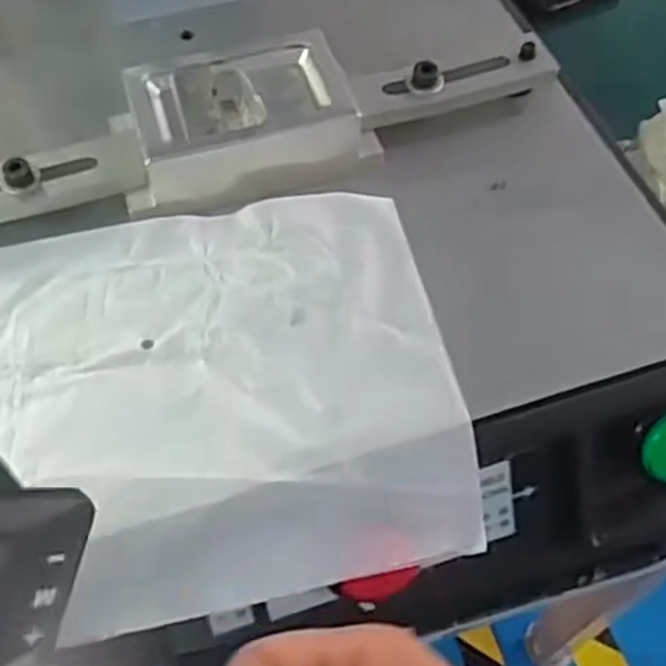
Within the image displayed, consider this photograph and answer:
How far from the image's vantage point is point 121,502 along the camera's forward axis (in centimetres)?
30.8

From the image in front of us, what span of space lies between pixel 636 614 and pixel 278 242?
957 millimetres

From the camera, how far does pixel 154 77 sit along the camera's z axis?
0.386 metres

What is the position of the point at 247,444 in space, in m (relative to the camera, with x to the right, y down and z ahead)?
(-0.034, 0.044, 0.331)

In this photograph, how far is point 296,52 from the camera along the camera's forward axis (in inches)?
15.71

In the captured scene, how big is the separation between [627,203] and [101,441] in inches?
10.15

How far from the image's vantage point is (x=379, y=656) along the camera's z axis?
0.252 meters

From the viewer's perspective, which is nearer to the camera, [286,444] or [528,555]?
[286,444]

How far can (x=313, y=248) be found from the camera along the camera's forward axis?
37.7 cm

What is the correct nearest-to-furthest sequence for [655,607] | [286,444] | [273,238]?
[286,444], [273,238], [655,607]

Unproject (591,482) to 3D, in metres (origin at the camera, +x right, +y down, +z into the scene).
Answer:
(0.111, 0.064, 0.369)

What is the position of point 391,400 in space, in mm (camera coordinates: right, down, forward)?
(23, 27, 339)

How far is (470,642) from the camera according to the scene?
103.0 centimetres

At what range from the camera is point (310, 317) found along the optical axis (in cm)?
35.9

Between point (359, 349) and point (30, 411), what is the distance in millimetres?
136

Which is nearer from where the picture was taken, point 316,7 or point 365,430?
point 365,430

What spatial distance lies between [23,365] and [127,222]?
0.265 ft

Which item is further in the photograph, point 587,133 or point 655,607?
point 655,607

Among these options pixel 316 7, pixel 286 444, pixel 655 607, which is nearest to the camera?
pixel 286 444

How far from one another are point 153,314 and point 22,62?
18.6 cm

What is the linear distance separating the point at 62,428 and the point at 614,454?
0.236 meters

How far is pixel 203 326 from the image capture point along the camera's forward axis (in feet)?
1.175

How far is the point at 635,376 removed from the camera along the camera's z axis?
1.158ft
